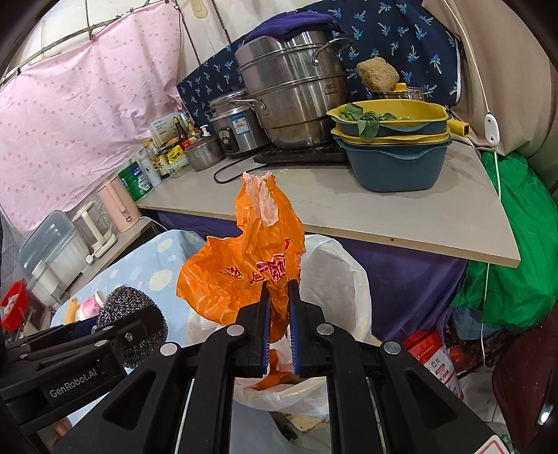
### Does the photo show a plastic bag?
yes

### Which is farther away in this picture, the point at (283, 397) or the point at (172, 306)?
point at (172, 306)

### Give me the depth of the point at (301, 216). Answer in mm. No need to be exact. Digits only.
372

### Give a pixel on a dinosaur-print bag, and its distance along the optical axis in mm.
not visible

